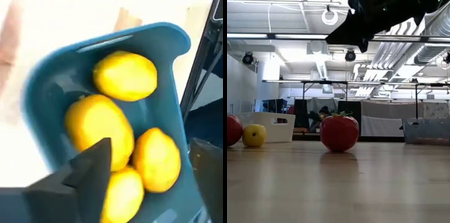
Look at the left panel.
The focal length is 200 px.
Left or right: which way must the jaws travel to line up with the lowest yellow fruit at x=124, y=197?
left

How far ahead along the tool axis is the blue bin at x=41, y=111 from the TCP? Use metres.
About 0.080 m.

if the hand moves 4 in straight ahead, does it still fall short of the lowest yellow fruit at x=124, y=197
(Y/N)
N.

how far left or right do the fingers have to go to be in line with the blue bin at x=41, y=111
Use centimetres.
It's 9.8 cm left.

